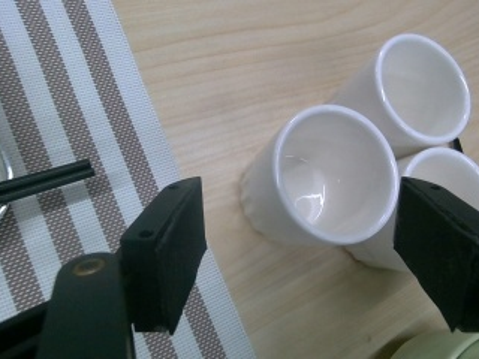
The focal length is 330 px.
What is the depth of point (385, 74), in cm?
19.9
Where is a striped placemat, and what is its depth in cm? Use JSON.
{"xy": [71, 108], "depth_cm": 17.8}
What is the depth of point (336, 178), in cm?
19.5
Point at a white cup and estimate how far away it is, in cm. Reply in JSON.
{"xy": [319, 181], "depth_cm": 21.2}
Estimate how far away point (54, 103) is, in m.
0.18
